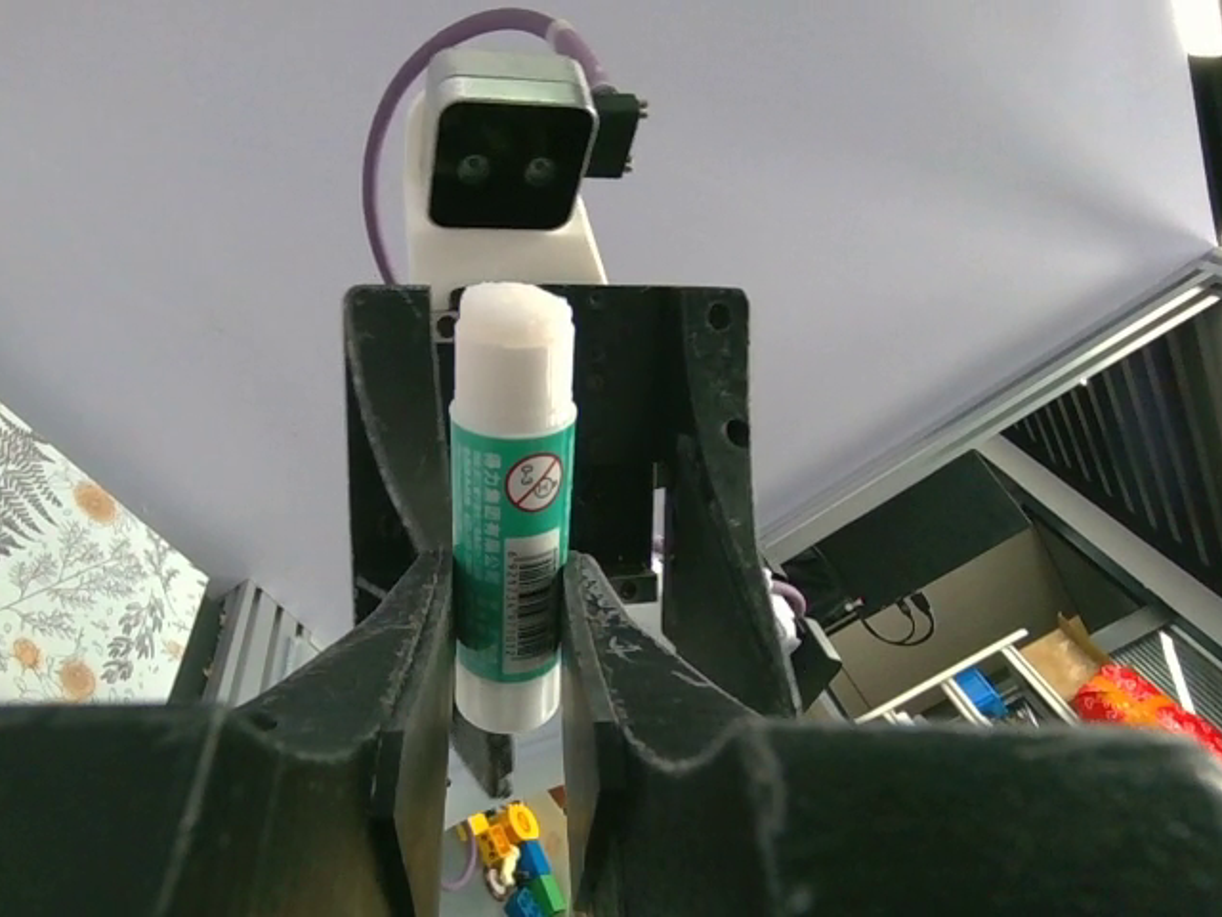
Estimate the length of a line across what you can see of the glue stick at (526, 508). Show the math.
Real size ≈ 1.8 cm
Endpoints: (453, 508), (569, 508)
Apparent size = 569 − 453 = 116 px
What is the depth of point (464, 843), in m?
0.870
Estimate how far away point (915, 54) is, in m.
0.630
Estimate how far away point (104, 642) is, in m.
0.603
